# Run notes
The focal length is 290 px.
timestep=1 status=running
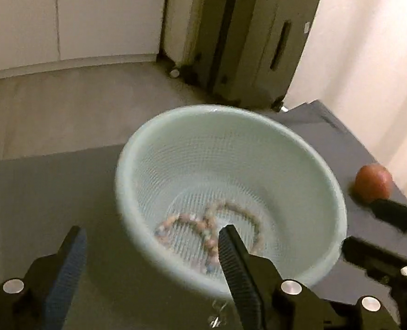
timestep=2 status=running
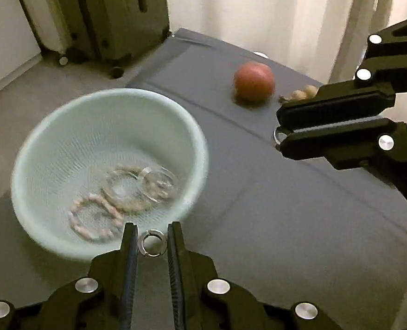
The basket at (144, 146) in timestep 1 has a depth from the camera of 25.1cm.
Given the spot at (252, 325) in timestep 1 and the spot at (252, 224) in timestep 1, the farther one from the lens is the spot at (252, 224) in timestep 1.
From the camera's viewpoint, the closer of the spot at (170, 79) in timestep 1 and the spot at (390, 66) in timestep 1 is the spot at (390, 66) in timestep 1.
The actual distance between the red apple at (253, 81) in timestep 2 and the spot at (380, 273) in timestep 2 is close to 29.1cm.
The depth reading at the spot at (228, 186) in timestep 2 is 31.2cm.
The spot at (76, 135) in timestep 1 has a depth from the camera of 92.2cm.
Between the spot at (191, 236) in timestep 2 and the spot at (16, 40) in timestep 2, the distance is 130.6cm.
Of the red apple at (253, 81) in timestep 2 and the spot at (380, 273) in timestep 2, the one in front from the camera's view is the spot at (380, 273) in timestep 2.
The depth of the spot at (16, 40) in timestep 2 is 102.7cm.
